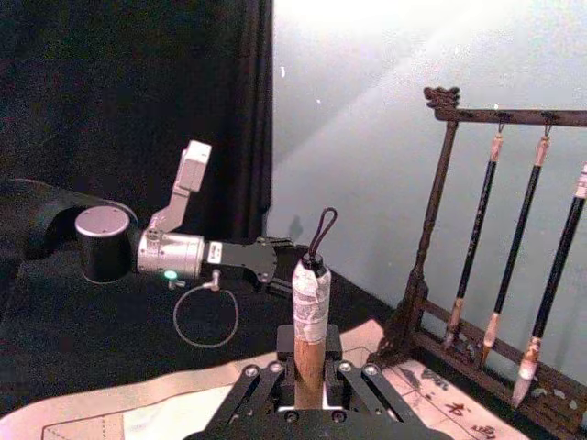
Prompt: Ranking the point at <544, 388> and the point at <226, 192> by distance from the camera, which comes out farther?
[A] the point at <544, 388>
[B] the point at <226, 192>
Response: [B] the point at <226, 192>

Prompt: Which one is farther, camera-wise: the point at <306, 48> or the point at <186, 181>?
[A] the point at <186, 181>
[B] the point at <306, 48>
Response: [B] the point at <306, 48>

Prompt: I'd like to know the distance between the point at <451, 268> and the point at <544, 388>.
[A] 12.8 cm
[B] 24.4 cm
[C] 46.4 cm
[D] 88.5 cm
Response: [B] 24.4 cm

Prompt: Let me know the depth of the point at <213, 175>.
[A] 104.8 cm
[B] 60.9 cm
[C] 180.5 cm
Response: [A] 104.8 cm

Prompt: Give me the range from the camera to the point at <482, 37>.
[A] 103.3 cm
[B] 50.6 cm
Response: [B] 50.6 cm

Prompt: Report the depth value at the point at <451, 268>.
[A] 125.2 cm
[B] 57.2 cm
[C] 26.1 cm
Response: [B] 57.2 cm

